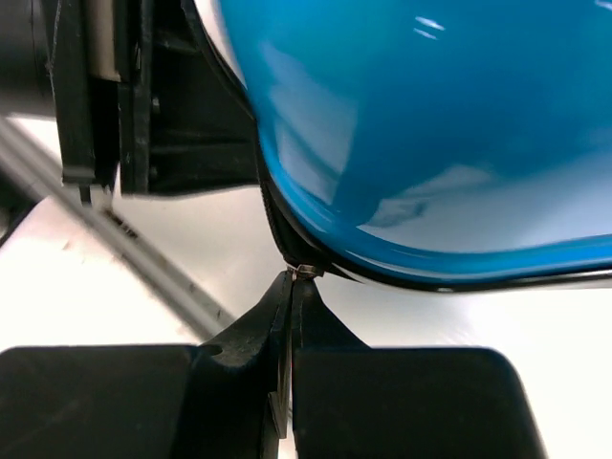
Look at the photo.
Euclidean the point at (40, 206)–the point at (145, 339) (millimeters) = 147
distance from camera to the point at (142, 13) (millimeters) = 112
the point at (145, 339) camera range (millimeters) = 260
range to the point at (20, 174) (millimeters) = 312
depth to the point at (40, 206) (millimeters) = 302
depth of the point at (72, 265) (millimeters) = 284
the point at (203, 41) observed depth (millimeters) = 124
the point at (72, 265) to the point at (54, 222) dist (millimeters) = 41
